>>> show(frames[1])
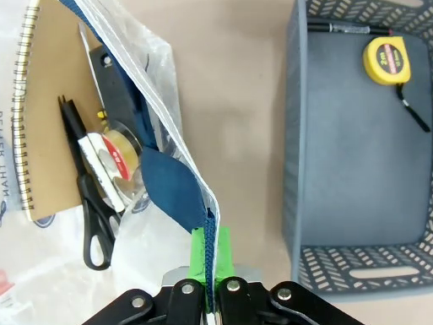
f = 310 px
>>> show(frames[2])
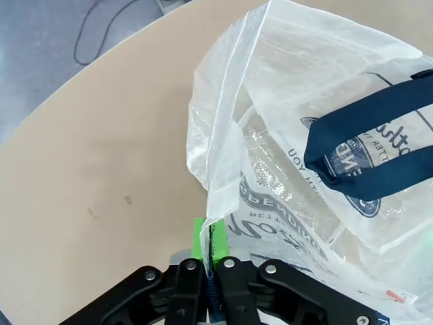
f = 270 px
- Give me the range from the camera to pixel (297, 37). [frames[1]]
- around 25.5 cm
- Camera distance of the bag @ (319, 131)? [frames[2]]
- around 24.2 cm
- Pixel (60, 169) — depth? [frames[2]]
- around 32.8 cm
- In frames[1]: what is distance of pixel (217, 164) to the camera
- around 36.7 cm
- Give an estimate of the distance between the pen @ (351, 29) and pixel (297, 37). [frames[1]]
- around 14.2 cm
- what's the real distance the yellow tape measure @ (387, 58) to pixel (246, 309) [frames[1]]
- around 34.6 cm
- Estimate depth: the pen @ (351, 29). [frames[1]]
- around 33.9 cm
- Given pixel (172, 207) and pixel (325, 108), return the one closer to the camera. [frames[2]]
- pixel (325, 108)
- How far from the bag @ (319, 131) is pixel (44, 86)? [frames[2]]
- around 132.9 cm
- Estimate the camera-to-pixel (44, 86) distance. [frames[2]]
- around 109.5 cm
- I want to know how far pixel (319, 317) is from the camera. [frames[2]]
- around 7.7 cm
